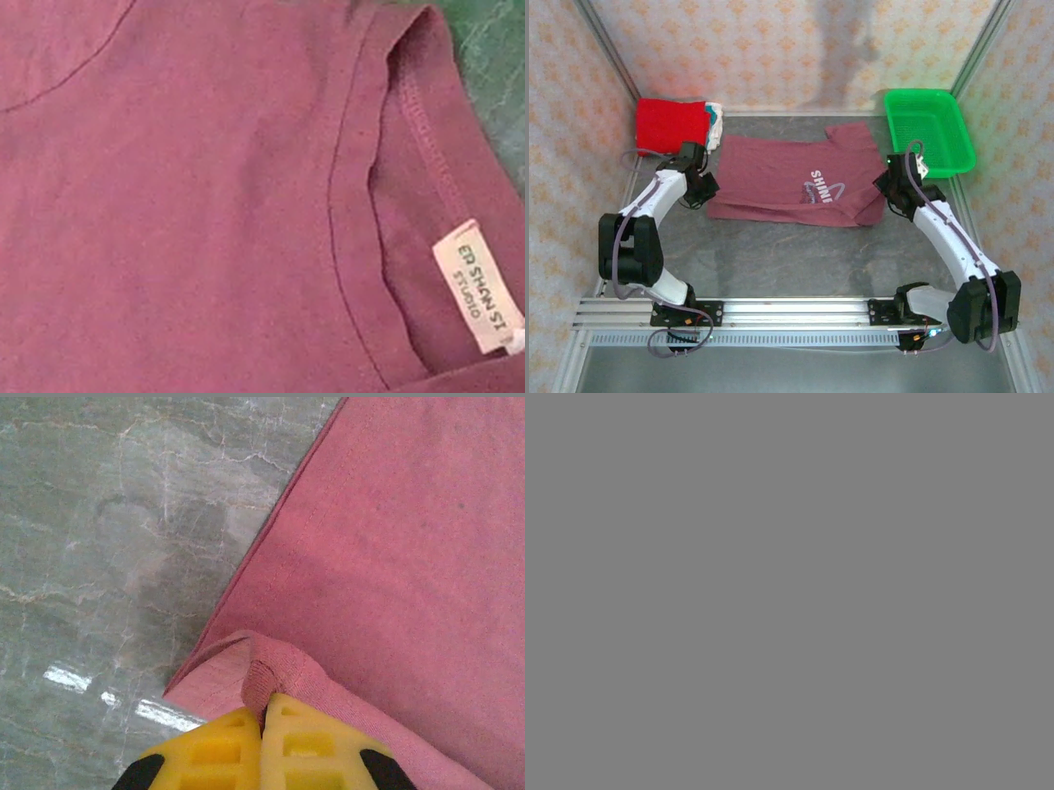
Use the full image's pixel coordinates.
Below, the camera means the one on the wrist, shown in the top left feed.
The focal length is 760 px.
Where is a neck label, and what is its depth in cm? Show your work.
Position in the image: (485, 283)
Opposite edges: (450, 234), (515, 353)
Apparent size = sqrt((515 - 450)^2 + (353 - 234)^2) = 136 px
Real size: about 4.5 cm
Distance from the camera = focal length * real size / apparent size = 760 * 4.5 / 136 = 25.1 cm
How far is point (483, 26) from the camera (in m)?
0.26
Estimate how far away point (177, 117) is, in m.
0.31
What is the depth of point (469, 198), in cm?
25.3
